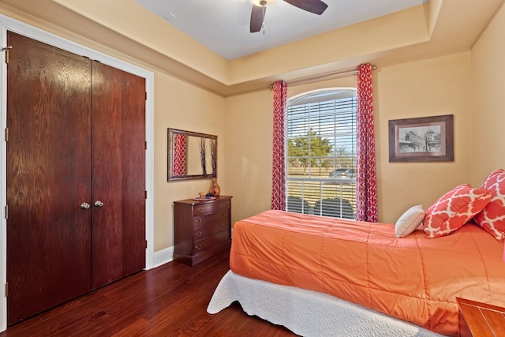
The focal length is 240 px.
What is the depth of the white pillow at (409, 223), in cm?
191.9
